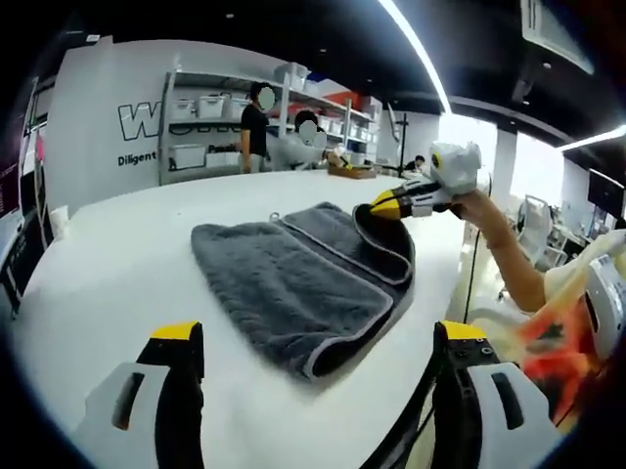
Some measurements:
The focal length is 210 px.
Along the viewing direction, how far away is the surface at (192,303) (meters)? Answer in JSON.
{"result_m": 0.20}
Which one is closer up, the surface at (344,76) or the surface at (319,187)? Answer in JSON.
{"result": "surface at (319,187)"}
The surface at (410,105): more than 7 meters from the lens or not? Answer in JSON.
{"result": false}
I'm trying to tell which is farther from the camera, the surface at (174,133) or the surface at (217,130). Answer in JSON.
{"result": "surface at (217,130)"}
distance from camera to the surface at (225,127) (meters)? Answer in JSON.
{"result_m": 2.43}
